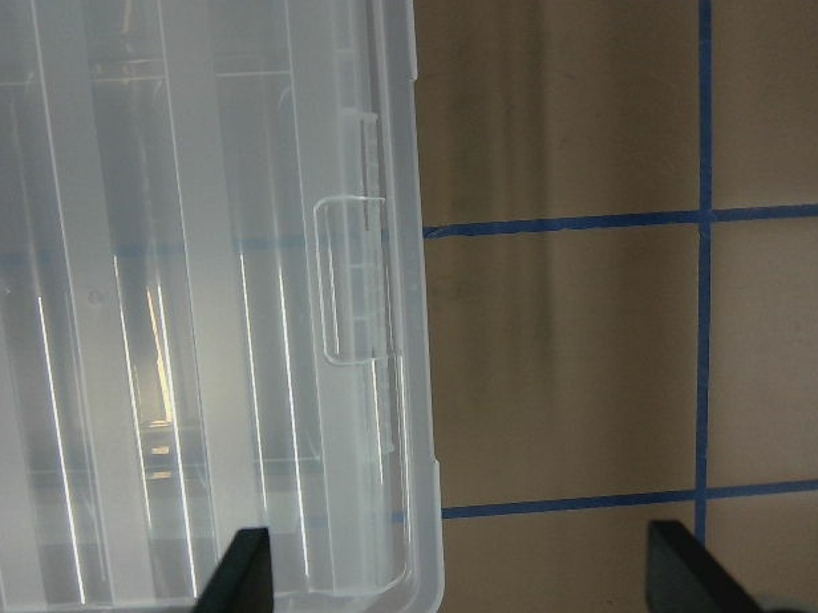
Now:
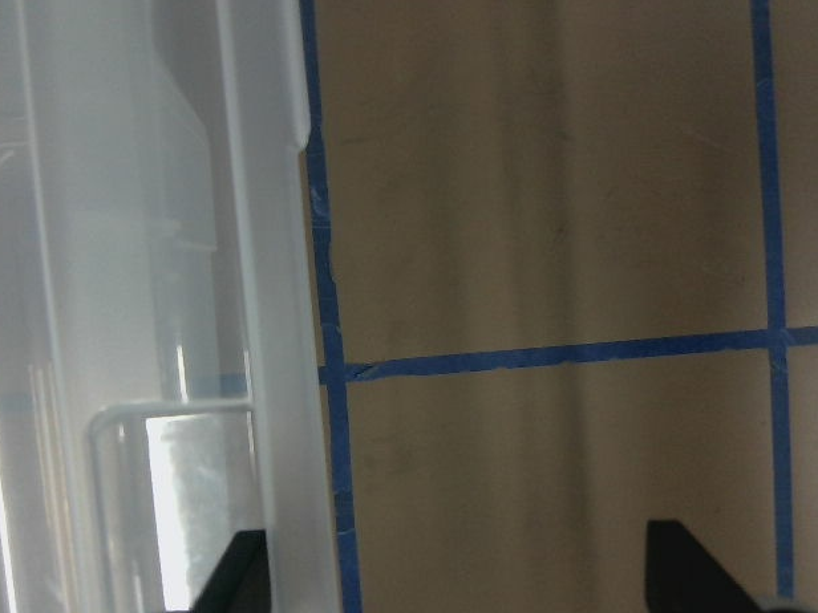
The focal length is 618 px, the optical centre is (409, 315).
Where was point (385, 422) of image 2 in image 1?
[446, 266]
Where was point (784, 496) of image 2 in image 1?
[704, 321]
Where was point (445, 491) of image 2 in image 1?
[483, 312]
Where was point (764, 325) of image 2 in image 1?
[697, 207]
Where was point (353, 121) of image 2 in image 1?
[431, 63]
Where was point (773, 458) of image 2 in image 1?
[698, 296]
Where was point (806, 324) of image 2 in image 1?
[725, 207]
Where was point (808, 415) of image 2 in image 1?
[723, 268]
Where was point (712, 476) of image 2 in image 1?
[657, 307]
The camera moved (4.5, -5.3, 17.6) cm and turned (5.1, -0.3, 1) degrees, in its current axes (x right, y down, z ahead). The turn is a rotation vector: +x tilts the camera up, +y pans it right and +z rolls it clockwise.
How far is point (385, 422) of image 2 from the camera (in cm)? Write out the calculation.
Match in image 1: (446, 266)
Lens distortion: small
Corrected for the turn = (446, 266) rotated by (-5.1, 0.3, -1) degrees = (449, 320)
Shift in y = 320 - 422 = -102 px
Pixels from centre = 320 - 315 = 5 px
Depth = (focal length * move down - pixels from centre * move ahead) / shift = (618 * (-5.3) - 5 * 17.6) / (-102) = (-3275.4 - 88) / (-102) = -3363.4 / (-102) = 33.0 cm
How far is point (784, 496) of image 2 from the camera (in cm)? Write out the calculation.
Match in image 1: (704, 321)
Lens distortion: small
Corrected for the turn = (704, 321) rotated by (-5.1, 0.3, -1) degrees = (710, 371)
Shift in y = 371 - 496 = -125 px
Pixels from centre = 371 - 315 = 56 px
Depth = (focal length * move down - pixels from centre * move ahead) / shift = (618 * (-5.3) - 56 * 17.6) / (-125) = (-3275.4 - 985.6) / (-125) = -4261 / (-125) = 34.1 cm
